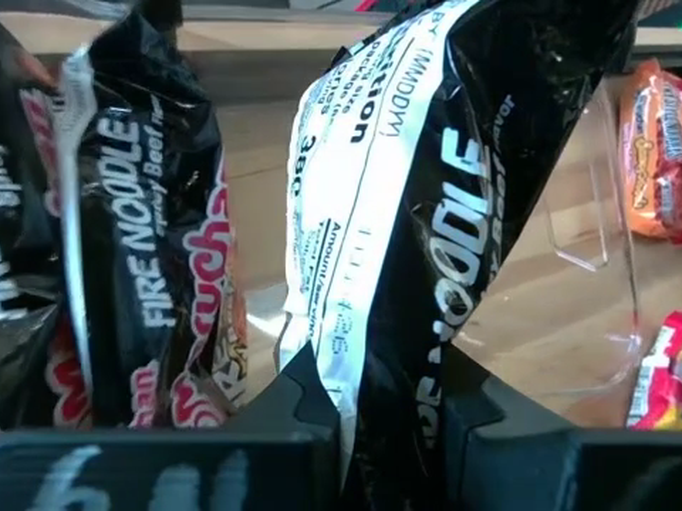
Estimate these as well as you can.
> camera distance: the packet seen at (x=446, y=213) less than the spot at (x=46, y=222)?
yes
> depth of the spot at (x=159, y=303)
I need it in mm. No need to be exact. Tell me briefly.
I'd estimate 107 millimetres.
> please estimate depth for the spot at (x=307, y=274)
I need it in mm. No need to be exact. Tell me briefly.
82 millimetres, roughly.
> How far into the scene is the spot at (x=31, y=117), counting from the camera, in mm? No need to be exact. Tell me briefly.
Close to 97 millimetres.
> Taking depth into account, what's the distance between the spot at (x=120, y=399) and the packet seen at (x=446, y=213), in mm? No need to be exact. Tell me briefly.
About 80 millimetres apart.
